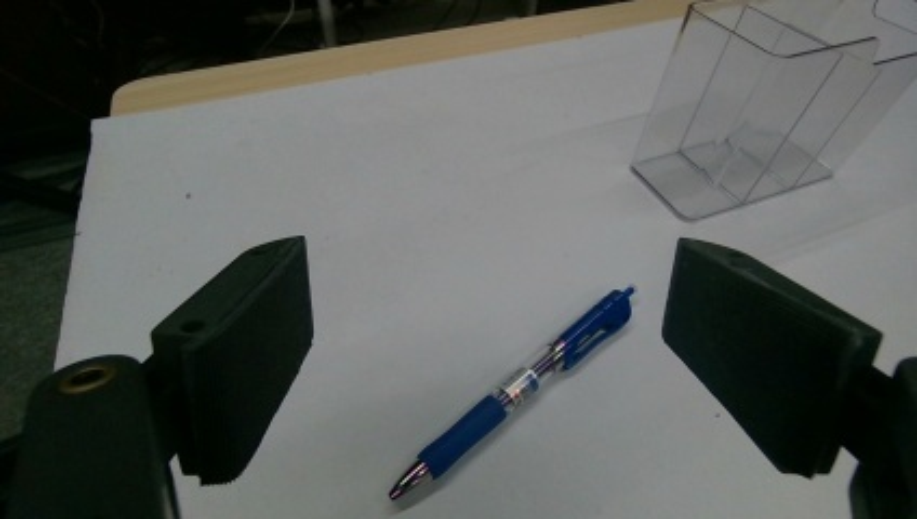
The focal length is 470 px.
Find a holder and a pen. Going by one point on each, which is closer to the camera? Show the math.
Holder: pixel (755, 107), depth ≈ 21.5 cm
Pen: pixel (520, 390), depth ≈ 19.1 cm
Compare the depths: 19.1 < 21.5
Closer to the camera: pen
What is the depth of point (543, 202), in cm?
27.9
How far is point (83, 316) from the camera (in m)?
0.220
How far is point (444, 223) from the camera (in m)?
0.265
